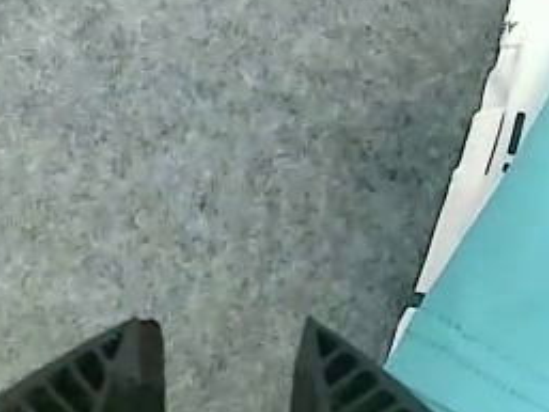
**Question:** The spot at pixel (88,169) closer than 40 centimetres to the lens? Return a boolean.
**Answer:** true

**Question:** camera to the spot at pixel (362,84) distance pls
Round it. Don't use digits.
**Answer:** twenty-eight centimetres

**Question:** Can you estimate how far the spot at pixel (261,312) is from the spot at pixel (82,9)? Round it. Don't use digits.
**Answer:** ten centimetres

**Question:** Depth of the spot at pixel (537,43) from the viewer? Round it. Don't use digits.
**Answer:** twenty-seven centimetres

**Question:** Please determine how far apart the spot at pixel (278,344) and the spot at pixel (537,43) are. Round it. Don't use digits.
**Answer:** eleven centimetres

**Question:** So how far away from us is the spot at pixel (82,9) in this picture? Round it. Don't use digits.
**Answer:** twenty-six centimetres

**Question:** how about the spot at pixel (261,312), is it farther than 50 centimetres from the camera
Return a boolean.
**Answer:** false

